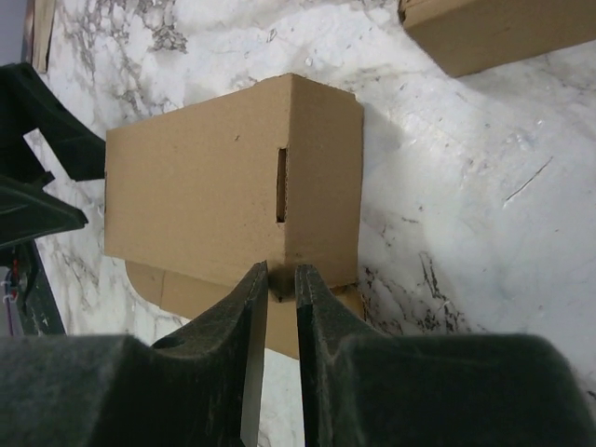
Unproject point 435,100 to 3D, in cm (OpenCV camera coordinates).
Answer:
(6.1, -5.6, 16.3)

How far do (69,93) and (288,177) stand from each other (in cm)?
49.0

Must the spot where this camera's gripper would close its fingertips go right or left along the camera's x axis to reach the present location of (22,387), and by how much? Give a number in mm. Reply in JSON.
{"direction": "left", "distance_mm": 17}

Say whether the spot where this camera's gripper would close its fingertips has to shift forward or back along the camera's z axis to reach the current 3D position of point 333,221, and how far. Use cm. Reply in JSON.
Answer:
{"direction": "forward", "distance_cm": 1.9}

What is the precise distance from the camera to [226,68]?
26.4cm

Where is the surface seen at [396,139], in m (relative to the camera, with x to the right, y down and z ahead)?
(0.046, -0.041, 0.175)

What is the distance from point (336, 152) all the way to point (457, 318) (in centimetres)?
8.9

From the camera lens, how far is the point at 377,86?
182mm

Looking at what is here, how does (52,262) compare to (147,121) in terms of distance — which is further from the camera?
(52,262)

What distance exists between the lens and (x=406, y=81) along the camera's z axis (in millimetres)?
172

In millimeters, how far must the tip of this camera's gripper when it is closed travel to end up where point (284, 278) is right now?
4

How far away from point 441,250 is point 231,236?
0.307ft

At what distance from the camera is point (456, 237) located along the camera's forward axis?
0.155m

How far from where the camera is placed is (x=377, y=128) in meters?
0.181

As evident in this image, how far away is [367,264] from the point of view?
0.597 ft

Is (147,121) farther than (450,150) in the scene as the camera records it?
Yes

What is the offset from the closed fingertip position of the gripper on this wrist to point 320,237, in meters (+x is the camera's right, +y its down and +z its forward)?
(0.016, -0.013, 0.013)

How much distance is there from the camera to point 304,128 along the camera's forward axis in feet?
0.495

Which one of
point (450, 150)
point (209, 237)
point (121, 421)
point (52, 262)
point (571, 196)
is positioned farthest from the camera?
point (52, 262)

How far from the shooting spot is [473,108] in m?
0.152

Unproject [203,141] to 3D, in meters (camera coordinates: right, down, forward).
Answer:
(-0.048, -0.042, 0.183)

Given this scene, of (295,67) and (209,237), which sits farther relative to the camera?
(295,67)

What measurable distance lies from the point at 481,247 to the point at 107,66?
43.4 cm

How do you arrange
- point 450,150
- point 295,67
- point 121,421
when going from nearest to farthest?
1. point 121,421
2. point 450,150
3. point 295,67

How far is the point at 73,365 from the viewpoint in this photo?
3.2 centimetres

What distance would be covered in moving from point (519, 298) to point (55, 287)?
551 mm

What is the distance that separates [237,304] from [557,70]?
14.1 centimetres
